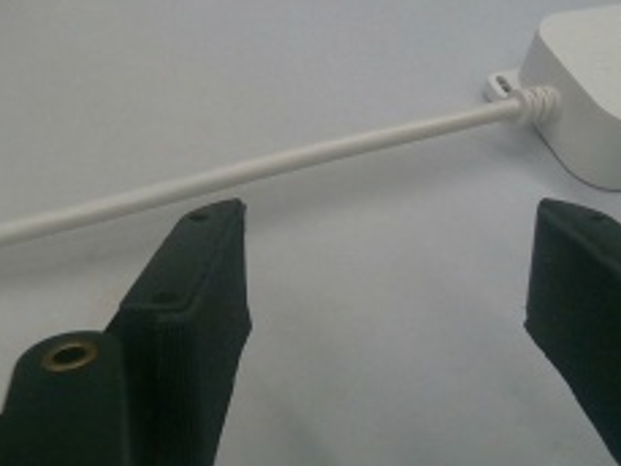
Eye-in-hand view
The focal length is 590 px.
| depth at point x=522, y=39 | 262mm. |
| point x=541, y=142 depth | 221mm. |
| nearer of point x=456, y=272 and point x=199, y=377 | Point x=199, y=377. |
| range to point x=272, y=101 | 232mm. |
| camera proximity point x=193, y=291 vs point x=353, y=391 | Point x=193, y=291. |
